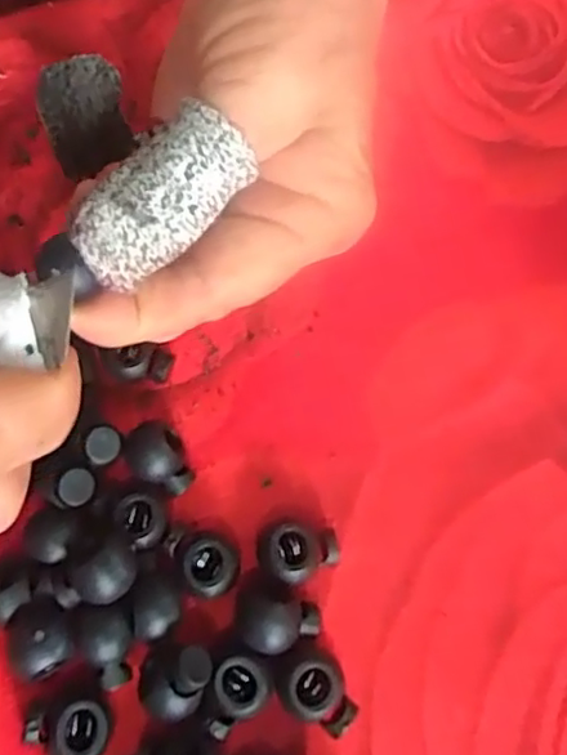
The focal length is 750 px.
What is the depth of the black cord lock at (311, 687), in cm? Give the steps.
Opposite edges: (283, 655), (352, 724)
Physical size: about 2.2 cm
Apparent size = sqrt((352 - 283)^2 + (724 - 655)^2) = 98 px
Distance from the camera = focal length * physical size / apparent size = 750 * 2.2 / 98 = 16.8 cm
